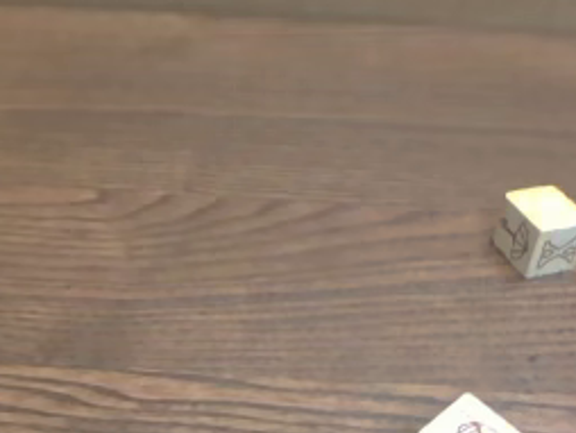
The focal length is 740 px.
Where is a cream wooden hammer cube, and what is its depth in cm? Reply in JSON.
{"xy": [540, 236], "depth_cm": 34.0}
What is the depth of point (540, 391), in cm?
29.6
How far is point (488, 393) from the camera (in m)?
0.294
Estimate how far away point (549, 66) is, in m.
0.547
